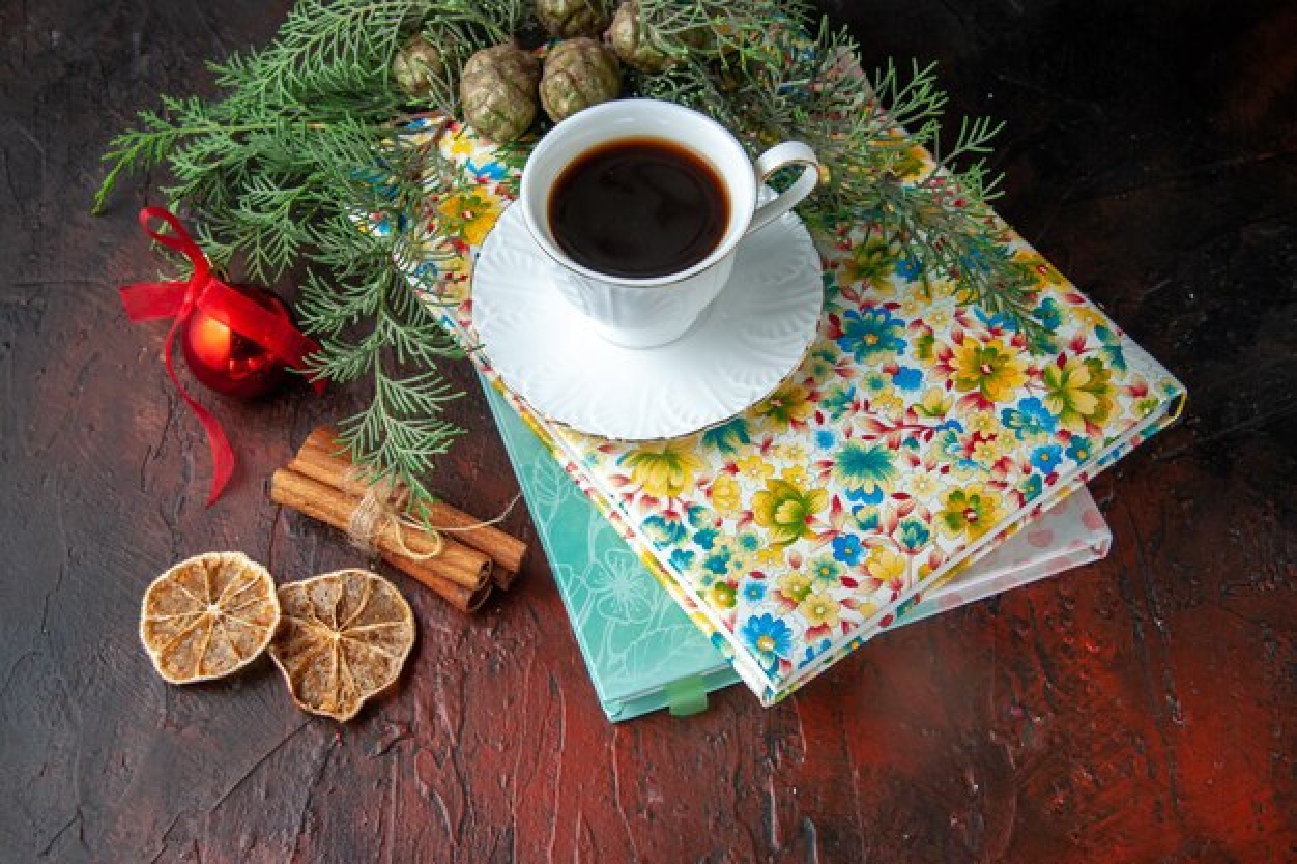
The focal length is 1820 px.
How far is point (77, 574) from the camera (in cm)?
74.5
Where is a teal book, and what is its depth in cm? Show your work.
Pixel: (664, 637)
Edges: (558, 587), (1105, 550)
Apparent size = √((1105 − 558)² + (587 − 550)²) = 548 px
Actual size ≈ 21.6 cm
Depth = focal length × actual size / apparent size = 1820 × 21.6 / 548 = 71.7 cm
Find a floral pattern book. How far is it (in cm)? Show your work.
Pixel: (852, 448)
Edges: (560, 461), (1175, 411)
Apparent size = √((1175 − 560)² + (461 − 411)²) = 617 px
Actual size ≈ 23.9 cm
Depth = focal length × actual size / apparent size = 1820 × 23.9 / 617 = 70.5 cm
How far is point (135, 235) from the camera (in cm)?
80.2
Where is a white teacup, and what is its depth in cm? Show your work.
Pixel: (693, 282)
Edges: (558, 280), (798, 141)
Apparent size = √((798 − 558)² + (280 − 141)²) = 277 px
Actual size ≈ 10.3 cm
Depth = focal length × actual size / apparent size = 1820 × 10.3 / 277 = 67.7 cm
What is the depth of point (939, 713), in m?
0.72
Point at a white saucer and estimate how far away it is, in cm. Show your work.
Pixel: (647, 373)
Edges: (481, 340), (813, 332)
Apparent size = √((813 − 481)² + (340 − 332)²) = 332 px
Actual size ≈ 12.9 cm
Depth = focal length × actual size / apparent size = 1820 × 12.9 / 332 = 70.7 cm
